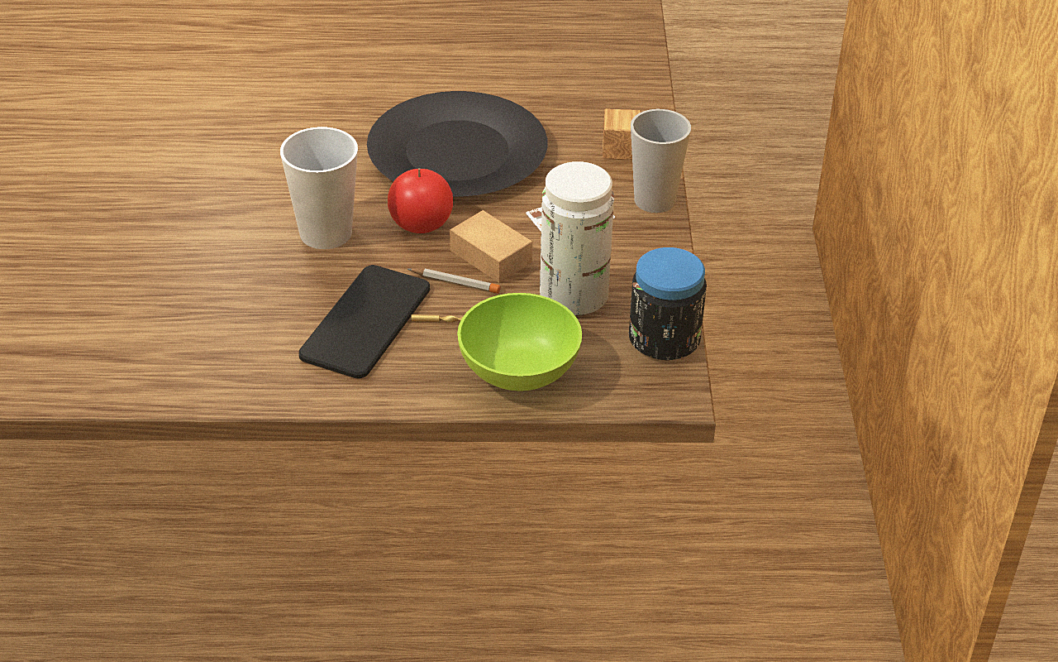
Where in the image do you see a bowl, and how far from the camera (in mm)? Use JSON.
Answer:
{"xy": [519, 340], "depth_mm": 1732}

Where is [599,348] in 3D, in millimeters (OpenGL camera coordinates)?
(72, -18, -1734)

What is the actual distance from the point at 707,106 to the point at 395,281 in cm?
146.8

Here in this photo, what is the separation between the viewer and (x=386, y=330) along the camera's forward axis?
68.42 inches

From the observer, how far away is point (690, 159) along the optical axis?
301.4 centimetres

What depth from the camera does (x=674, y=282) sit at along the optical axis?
166.5 centimetres

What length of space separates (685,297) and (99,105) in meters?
0.806

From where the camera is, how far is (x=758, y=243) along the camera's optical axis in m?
2.838

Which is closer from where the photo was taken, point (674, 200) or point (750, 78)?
point (674, 200)

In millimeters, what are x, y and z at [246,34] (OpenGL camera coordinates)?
(-360, 378, -2169)

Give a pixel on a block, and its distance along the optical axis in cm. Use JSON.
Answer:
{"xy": [617, 133], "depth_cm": 195.4}

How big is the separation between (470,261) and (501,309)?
119 millimetres

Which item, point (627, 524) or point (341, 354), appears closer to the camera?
point (341, 354)

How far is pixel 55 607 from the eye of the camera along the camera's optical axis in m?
2.244

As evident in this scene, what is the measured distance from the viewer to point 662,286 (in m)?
1.660

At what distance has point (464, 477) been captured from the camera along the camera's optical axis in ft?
7.972

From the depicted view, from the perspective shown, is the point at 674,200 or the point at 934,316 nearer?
the point at 674,200

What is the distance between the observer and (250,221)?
1.882 metres

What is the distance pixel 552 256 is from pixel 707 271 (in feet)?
3.586
